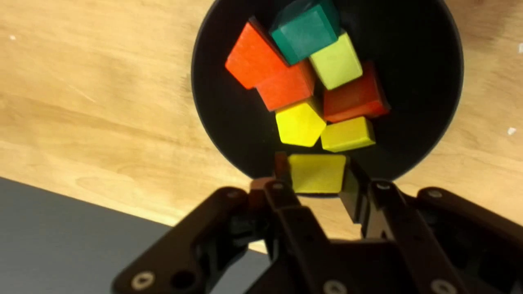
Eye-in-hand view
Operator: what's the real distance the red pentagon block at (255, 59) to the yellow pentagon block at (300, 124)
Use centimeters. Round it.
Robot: About 6 cm, straight-line.
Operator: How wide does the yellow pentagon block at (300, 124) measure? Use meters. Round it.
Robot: roughly 0.04 m
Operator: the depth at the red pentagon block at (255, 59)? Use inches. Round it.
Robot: The red pentagon block at (255, 59) sits about 8 in away.
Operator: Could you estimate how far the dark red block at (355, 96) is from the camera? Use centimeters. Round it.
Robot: 22 cm or so.
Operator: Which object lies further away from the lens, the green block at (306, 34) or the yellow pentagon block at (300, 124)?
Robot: I'd go with the yellow pentagon block.
